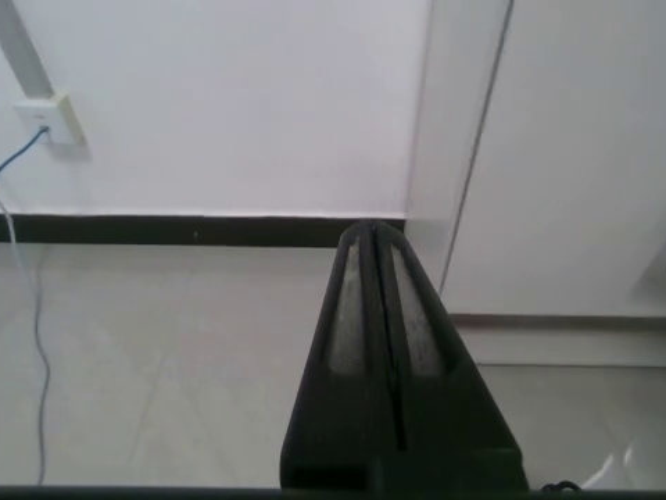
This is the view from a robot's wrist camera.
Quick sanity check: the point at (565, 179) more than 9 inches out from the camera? yes
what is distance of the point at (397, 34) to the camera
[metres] 0.567 metres
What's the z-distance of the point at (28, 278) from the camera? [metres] 0.749 metres
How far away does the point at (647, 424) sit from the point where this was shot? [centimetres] 60.6 centimetres
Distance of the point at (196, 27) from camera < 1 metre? yes
